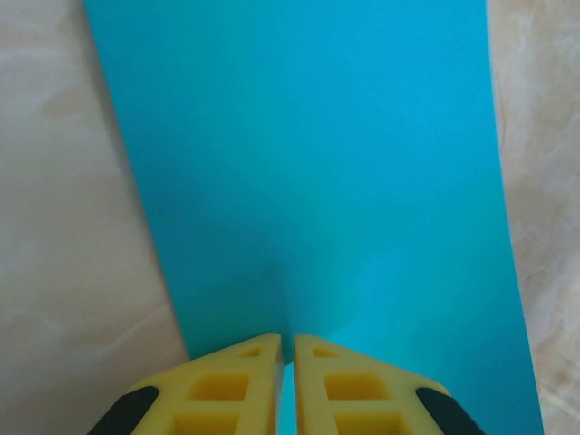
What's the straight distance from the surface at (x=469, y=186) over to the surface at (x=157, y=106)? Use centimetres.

10.2 centimetres.

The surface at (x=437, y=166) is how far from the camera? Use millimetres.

109 millimetres.

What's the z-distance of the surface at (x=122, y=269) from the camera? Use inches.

2.7 inches.

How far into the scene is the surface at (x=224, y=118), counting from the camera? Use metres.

0.073 metres.

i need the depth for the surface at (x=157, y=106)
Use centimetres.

6.6 centimetres.

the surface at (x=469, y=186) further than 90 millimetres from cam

Yes.

